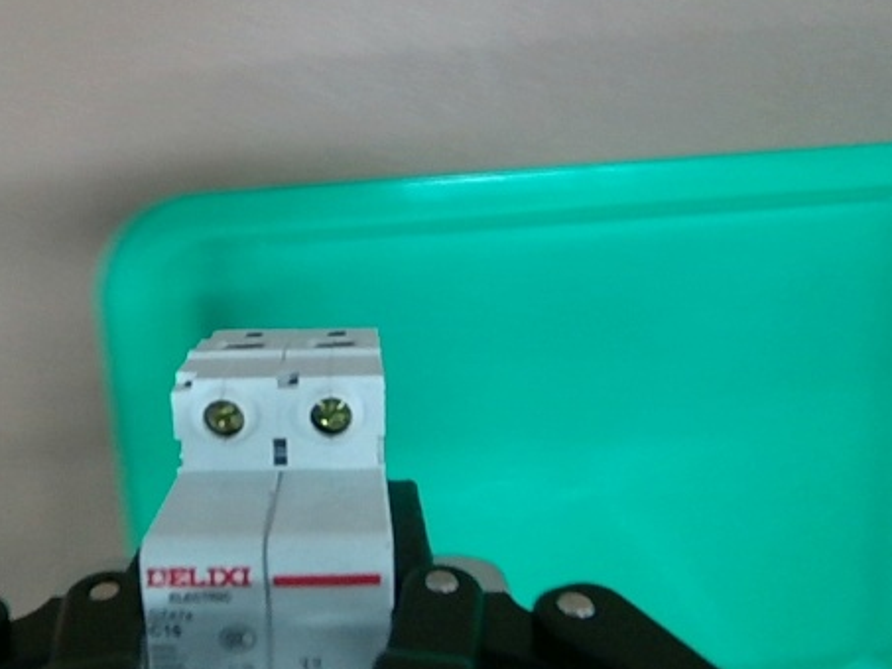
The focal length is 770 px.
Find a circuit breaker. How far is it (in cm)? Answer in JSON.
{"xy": [276, 528], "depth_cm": 11.2}
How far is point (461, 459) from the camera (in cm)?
29.3
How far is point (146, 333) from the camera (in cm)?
26.4
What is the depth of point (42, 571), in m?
0.299
